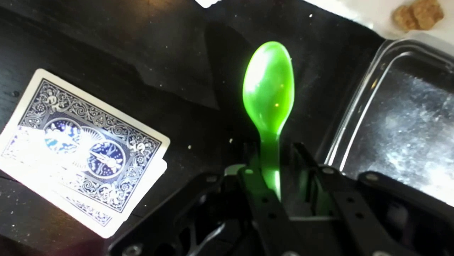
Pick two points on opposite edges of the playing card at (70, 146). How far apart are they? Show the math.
True span ≈ 9.3 cm
Opposite edges: (12, 115), (148, 189)
Span in pixels = √((148 − 12)² + (189 − 115)²) = 155 px
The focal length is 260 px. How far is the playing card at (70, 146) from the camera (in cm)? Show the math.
Depth = focal length × true span / span in pixels = 260 × 9.3 / 155 = 15.6 cm
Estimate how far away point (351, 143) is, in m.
0.181
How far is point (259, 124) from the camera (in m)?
0.155
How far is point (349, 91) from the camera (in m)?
0.177
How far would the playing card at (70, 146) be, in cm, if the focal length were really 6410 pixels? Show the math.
Depth = focal length × true span / span in pixels = 6410 × 9.3 / 155 = 384.6 cm
